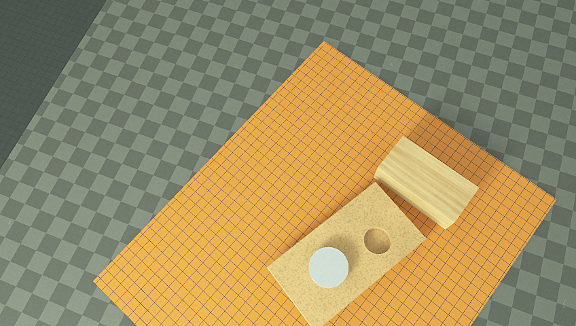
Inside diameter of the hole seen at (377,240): 0.02 m
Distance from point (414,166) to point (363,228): 0.07 m
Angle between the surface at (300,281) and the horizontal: 0°
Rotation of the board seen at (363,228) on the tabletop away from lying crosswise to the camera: 38°
